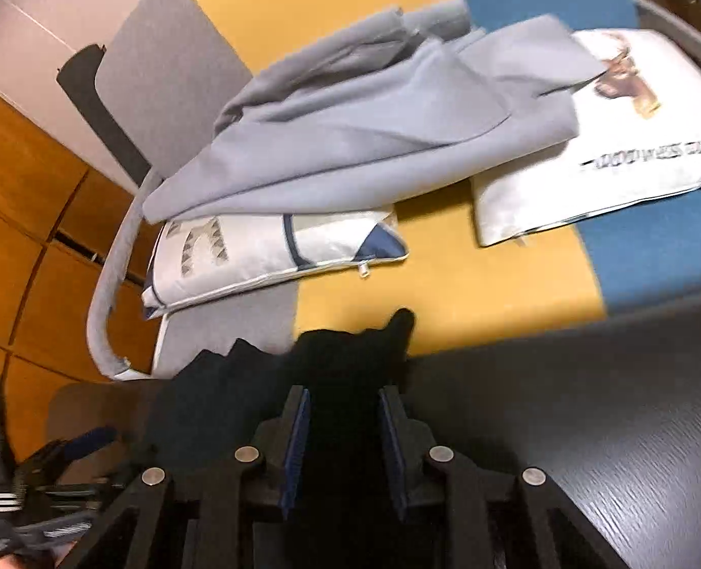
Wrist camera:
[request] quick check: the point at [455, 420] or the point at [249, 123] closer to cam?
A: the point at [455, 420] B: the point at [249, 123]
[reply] A
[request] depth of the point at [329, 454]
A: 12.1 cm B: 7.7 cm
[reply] A
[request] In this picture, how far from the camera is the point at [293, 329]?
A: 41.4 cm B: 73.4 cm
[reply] A
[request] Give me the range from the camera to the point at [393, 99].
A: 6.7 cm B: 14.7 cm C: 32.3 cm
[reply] C
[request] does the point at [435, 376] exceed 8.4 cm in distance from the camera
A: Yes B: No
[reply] A
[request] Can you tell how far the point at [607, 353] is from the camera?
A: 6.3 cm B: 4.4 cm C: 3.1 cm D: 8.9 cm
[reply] D
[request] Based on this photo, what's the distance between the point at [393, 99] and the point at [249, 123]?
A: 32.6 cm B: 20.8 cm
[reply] B
